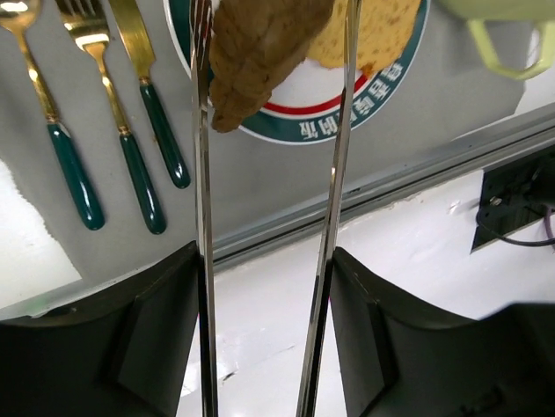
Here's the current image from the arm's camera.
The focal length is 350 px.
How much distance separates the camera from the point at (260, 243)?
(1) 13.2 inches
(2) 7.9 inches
(1)
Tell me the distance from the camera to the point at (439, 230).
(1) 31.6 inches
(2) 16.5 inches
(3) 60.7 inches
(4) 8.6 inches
(2)
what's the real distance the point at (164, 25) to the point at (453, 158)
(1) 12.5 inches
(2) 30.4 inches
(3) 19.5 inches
(1)
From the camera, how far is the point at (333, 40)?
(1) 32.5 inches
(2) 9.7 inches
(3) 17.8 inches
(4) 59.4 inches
(2)
